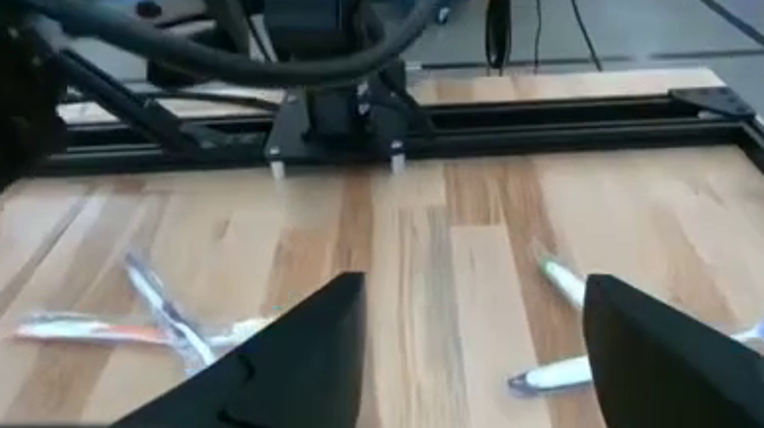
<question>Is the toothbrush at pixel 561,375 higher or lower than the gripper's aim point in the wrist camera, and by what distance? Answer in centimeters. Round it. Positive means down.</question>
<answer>17</answer>
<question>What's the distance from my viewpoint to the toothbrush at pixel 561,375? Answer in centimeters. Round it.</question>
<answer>37</answer>
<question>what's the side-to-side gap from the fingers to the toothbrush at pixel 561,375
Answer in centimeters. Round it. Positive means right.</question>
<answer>7</answer>
